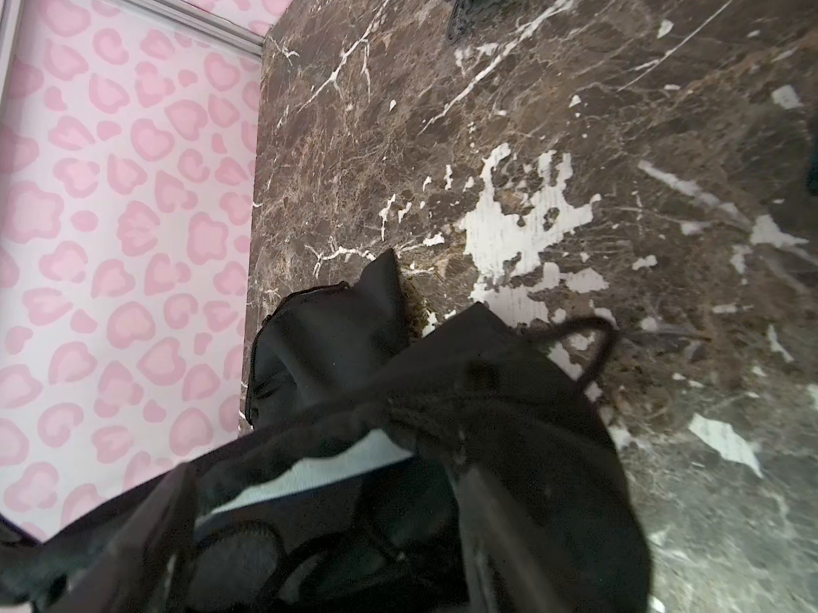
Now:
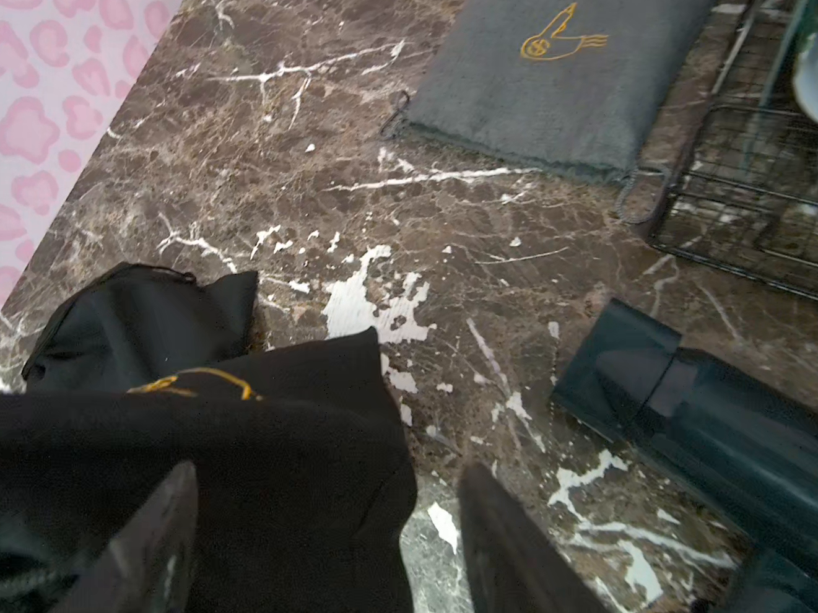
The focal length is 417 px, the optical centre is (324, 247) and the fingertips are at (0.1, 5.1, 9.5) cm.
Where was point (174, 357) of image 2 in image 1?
[339, 359]
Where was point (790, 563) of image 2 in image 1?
out of view
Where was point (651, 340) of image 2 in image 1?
out of view
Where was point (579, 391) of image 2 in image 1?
out of view
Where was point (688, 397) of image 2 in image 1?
out of view
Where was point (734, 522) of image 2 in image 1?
out of view
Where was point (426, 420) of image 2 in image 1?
[636, 315]
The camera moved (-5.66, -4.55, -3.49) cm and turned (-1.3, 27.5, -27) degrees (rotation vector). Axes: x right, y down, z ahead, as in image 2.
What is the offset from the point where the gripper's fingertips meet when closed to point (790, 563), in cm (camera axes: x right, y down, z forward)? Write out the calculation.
Same point in image 1: out of view, so can't triangulate
Estimated depth ≈ 18.8 cm
Right of the camera ≈ 21.1 cm
Down from the camera ≈ 13.4 cm
From the fingertips = (right, down, depth) - fingertips = (21.1, 13.4, 18.8) - (0.1, 5.1, 9.5) = (21.0, 8.3, 9.3) cm
Would the fingertips close on that exact spot? no
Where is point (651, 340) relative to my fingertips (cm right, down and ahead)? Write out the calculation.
Same point in image 1: out of view, so can't triangulate
Estimated depth ≈ 23.1 cm
Right of the camera ≈ 18.2 cm
Down from the camera ≈ 4.8 cm
From the fingertips = (right, down, depth) - fingertips = (18.2, 4.8, 23.1) - (0.1, 5.1, 9.5) = (18.1, -0.3, 13.6) cm
Would the fingertips close on that exact spot? no
